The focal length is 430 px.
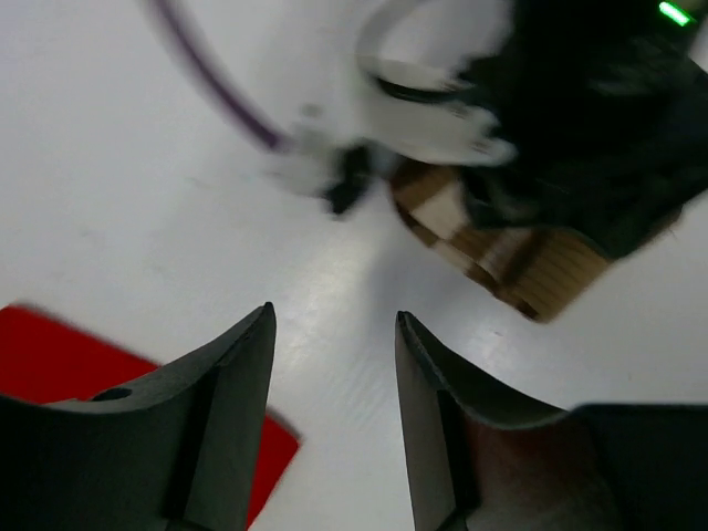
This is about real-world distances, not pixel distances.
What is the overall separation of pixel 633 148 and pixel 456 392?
116mm

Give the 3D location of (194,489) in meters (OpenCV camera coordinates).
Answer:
(-0.028, 0.039, 0.075)

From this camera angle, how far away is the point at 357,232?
27.3 cm

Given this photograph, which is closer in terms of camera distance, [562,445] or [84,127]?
[562,445]

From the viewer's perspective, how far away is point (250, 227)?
0.929 ft

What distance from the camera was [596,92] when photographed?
133 mm

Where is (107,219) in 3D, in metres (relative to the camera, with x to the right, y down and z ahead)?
(-0.169, -0.034, 0.297)

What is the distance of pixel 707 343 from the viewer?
24.9 cm

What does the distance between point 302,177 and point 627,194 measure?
0.416ft

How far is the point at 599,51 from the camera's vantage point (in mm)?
126

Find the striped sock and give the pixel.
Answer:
[531,277]

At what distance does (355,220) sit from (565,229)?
0.13m

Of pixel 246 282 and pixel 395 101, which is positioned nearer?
pixel 395 101

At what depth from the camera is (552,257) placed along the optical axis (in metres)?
0.23

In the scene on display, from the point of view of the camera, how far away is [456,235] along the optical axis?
0.26 m

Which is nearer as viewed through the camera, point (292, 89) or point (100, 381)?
point (292, 89)

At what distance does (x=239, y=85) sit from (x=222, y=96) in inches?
0.52

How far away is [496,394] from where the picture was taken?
0.261 feet
